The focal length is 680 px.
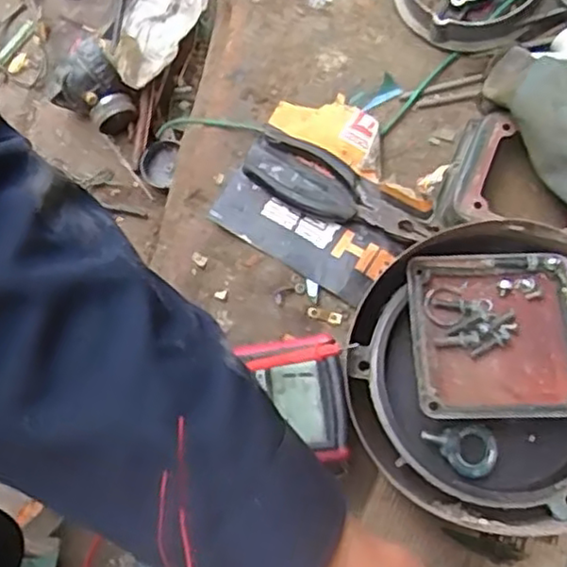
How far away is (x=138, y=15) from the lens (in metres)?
0.78

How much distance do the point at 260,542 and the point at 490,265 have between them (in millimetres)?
320

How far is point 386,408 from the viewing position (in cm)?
46.1

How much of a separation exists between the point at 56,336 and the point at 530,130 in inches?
16.04

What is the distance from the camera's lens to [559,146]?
1.599ft

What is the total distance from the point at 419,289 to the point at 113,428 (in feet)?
0.98

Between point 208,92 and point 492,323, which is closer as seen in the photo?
point 492,323

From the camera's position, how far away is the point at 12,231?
0.21m

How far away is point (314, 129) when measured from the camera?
0.58 m

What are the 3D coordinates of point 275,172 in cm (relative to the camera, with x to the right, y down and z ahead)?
(-0.7, -9.5, 57.2)

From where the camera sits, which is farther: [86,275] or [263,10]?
[263,10]

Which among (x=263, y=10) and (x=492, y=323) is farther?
(x=263, y=10)

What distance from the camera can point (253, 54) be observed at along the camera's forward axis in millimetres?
621

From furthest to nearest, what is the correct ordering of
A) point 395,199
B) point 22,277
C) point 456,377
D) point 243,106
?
point 243,106 → point 395,199 → point 456,377 → point 22,277

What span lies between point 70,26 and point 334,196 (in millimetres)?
452

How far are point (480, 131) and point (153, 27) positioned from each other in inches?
16.26

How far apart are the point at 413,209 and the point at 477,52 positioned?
0.531ft

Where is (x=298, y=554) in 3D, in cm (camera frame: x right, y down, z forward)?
(0.4, 8.3, 21.2)

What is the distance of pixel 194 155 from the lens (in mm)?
614

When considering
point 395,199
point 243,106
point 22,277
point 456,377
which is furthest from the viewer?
point 243,106

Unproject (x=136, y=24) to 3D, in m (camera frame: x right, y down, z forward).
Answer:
(-0.169, -0.298, 0.764)

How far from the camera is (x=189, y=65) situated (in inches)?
30.51

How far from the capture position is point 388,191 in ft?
1.81
